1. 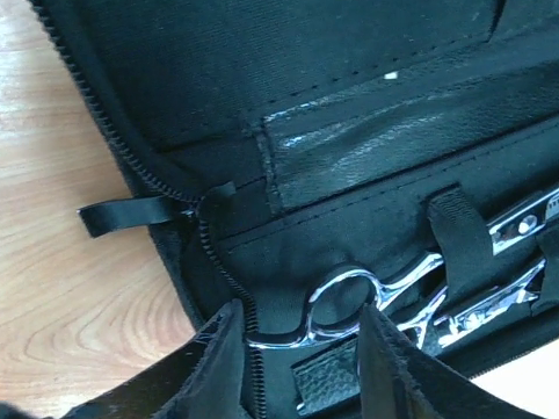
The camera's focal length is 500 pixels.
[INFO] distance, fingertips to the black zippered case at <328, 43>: 75 millimeters
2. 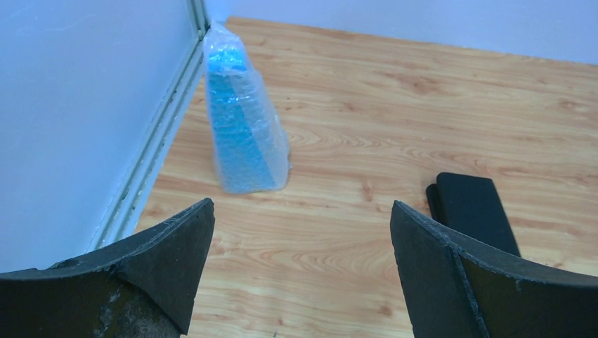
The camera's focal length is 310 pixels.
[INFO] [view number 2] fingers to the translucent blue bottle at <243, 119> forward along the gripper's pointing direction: 185 millimeters
